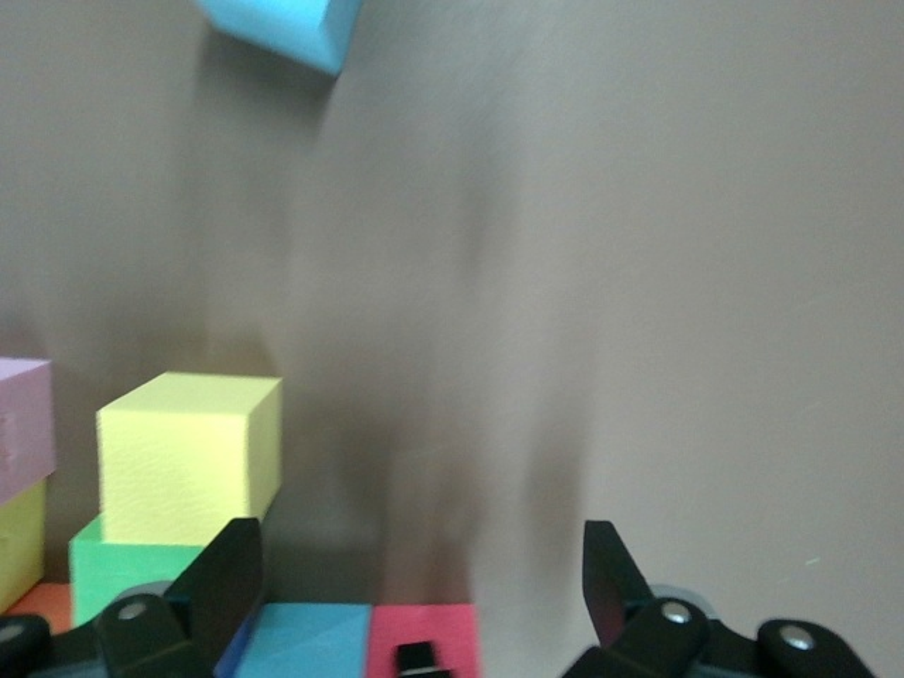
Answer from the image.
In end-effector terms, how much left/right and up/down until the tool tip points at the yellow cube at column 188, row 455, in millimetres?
left 101, up 11

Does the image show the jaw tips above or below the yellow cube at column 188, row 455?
below

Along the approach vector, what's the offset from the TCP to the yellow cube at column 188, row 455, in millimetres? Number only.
63

